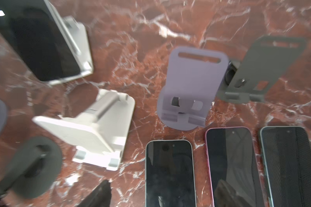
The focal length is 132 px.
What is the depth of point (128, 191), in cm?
19.8
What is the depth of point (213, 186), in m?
0.19
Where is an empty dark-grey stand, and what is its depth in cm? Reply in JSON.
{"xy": [263, 67], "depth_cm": 16.4}
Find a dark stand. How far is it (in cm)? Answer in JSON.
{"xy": [38, 163], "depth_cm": 20.5}
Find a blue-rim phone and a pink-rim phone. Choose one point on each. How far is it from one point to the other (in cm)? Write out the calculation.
Blue-rim phone: pixel (171, 187), depth ~ 19.2 cm
Pink-rim phone: pixel (233, 165), depth ~ 19.6 cm
Offset across the image ~ 9.7 cm
Depth offset = 19.6 - 19.2 = 0.4 cm
Total distance = sqrt(offset across the image**2 + depth offset**2) = sqrt(9.7**2 + 0.4**2) = 9.7 cm
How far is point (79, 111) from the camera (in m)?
0.23
